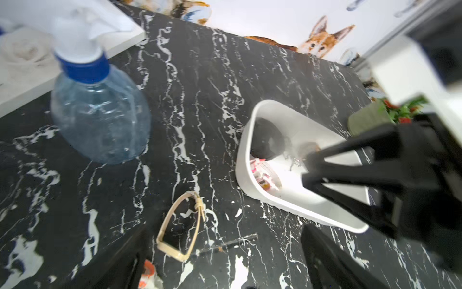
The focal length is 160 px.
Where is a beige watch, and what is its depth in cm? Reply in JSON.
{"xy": [164, 247], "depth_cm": 17.7}
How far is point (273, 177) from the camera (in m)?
0.268
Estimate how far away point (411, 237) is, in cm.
11.4
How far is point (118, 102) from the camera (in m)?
0.145
